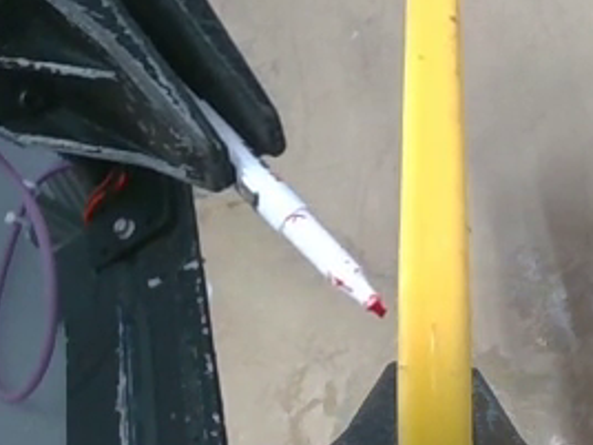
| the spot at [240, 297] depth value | 509 mm. |
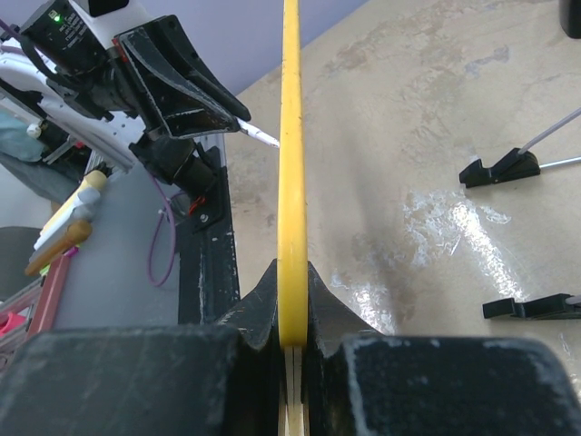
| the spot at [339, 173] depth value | 514 mm. |
